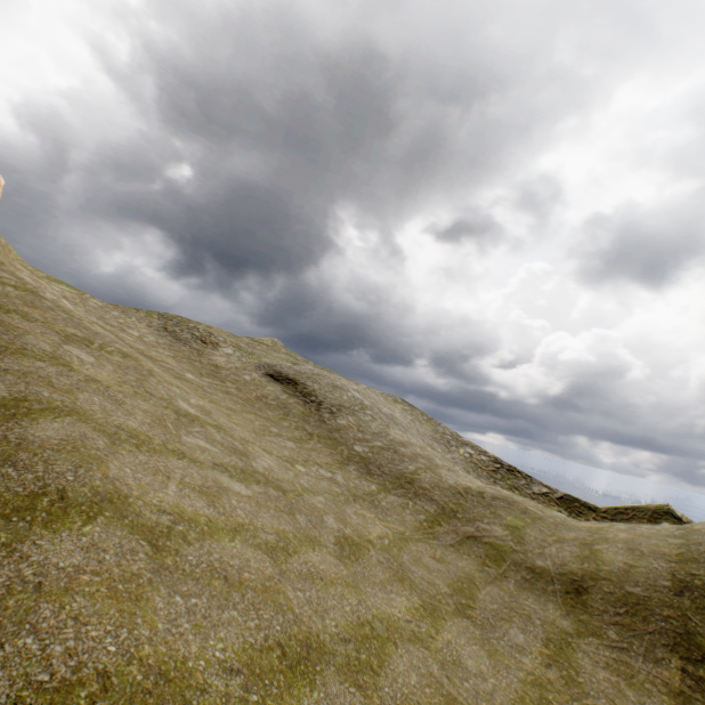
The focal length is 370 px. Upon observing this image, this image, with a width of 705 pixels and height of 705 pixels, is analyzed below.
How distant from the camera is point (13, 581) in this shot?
472 cm

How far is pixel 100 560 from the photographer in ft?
18.3

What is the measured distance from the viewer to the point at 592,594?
13573mm

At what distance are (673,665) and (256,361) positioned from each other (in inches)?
1399

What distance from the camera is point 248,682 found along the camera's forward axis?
551 cm

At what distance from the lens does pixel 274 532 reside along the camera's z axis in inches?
393

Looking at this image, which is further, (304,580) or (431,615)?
(431,615)

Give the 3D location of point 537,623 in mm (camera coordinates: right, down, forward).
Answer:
(6106, 8955, 12103)

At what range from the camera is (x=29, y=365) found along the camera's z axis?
9.42 metres

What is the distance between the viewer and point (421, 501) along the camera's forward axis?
19.1 metres

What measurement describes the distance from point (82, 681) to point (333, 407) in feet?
82.4

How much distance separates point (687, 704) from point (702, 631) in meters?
2.95

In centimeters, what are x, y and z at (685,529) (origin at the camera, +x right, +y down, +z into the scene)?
(1599, 857, 1765)

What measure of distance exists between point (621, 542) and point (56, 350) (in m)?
23.4

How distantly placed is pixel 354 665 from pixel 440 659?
9.93 ft

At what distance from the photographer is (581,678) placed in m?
10.2

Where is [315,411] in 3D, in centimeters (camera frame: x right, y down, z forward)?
(-280, 451, 2760)

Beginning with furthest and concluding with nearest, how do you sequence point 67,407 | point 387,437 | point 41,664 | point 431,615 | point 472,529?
point 387,437 > point 472,529 > point 431,615 > point 67,407 > point 41,664

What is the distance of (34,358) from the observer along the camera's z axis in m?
9.91

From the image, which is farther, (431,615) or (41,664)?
(431,615)

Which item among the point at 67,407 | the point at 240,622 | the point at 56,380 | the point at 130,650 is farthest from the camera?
the point at 56,380

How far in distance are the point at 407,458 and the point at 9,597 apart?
69.5ft

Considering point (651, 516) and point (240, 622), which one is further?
point (651, 516)
